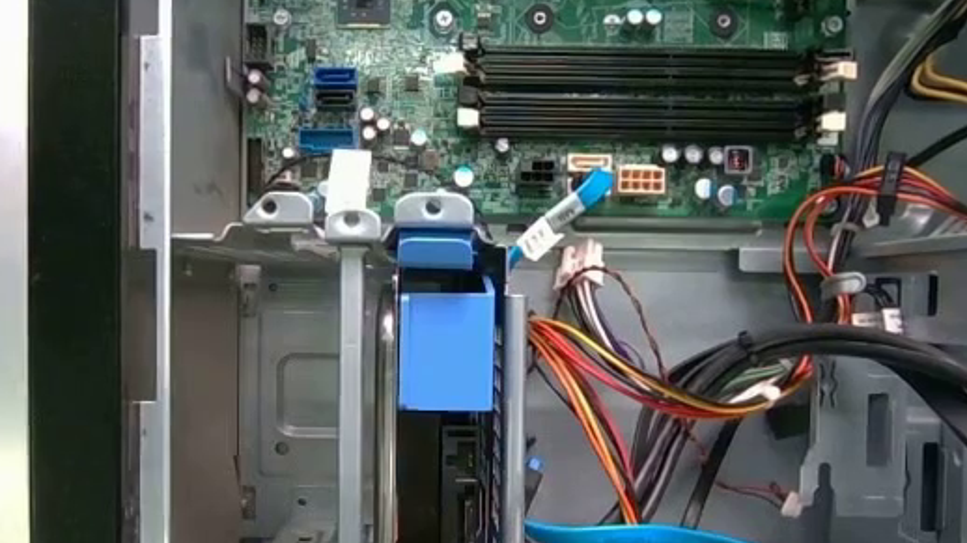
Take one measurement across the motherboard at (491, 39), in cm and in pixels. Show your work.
Real size ≈ 24.1 cm
Endpoints: (247, 39), (842, 39)
Apparent size = 842 - 247 = 595 px
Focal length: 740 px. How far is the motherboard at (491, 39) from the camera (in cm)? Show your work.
Distance from the camera = focal length · real size / apparent size = 740 · 24.1 / 595 = 30.0 cm
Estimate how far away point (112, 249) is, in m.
0.149
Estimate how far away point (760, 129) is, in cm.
29.4
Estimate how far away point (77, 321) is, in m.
0.149
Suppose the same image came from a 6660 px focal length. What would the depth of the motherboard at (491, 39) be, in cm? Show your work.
Distance from the camera = focal length · real size / apparent size = 6660 · 24.1 / 595 = 269.8 cm
